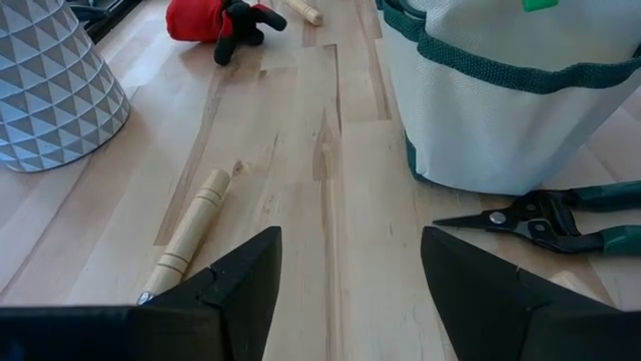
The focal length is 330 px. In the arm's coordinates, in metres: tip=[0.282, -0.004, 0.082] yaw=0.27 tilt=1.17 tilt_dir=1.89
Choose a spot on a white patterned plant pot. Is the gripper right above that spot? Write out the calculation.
White patterned plant pot: pixel (63, 99)
Spot straight below the gripper: (362, 336)
Offset right in the image ≈ -0.229 m
Offset up in the image ≈ 0.171 m
Image right, in the arm's axes = (cos(yaw), sin(yaw)) = (cos(0.27), sin(0.27)) = (0.964, 0.267)
Image up, in the arm's axes = (-sin(yaw), cos(yaw)) = (-0.267, 0.964)
Move = offset right × image right + offset up × image up = -0.229 × (0.964, 0.267) + 0.171 × (-0.267, 0.964) = (-0.266, 0.104) m
Target = tip + move = (0.282, -0.004) + (-0.266, 0.104) = (0.016, 0.100) m
Distance to move = √((-0.266)² + 0.104²) = 0.286 m
Lined up (within 0.02 m)? 0.286 ≥ 0.02, so no
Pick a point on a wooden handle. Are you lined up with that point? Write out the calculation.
Wooden handle: pixel (174, 261)
Spot straight below the gripper: (362, 336)
Offset right in the image ≈ -0.107 m
Offset up in the image ≈ 0.041 m
Image right, in the arm's axes = (cos(yaw), sin(yaw)) = (cos(0.27), sin(0.27)) = (0.964, 0.267)
Image up, in the arm's axes = (-sin(yaw), cos(yaw)) = (-0.267, 0.964)
Move = offset right × image right + offset up × image up = -0.107 × (0.964, 0.267) + 0.041 × (-0.267, 0.964) = (-0.114, 0.011) m
Target = tip + move = (0.282, -0.004) + (-0.114, 0.011) = (0.168, 0.007) m
Distance to move = √((-0.114)² + 0.011²) = 0.115 m
Lined up (within 0.02 m)? 0.115 ≥ 0.02, so no
